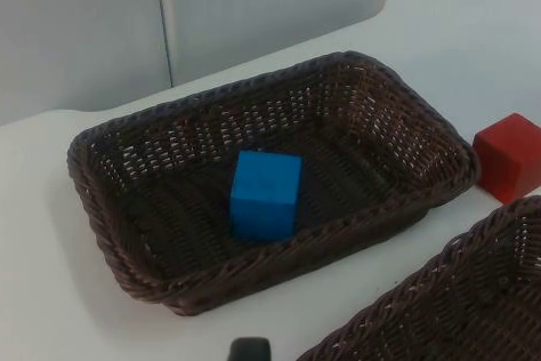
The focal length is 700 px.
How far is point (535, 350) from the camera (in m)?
0.487
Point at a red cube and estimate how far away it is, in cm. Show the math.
Position in the image: (516, 157)
Edge pixels: (488, 193), (532, 123)
Size in pixels = √((532 - 488)² + (193 - 123)²) = 83 px
True size ≈ 6.8 cm
Distance from the camera = focal length × true size / size in pixels = 700 × 6.8 / 83 = 57.3 cm
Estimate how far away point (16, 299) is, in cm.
54.2
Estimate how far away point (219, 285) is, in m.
0.470
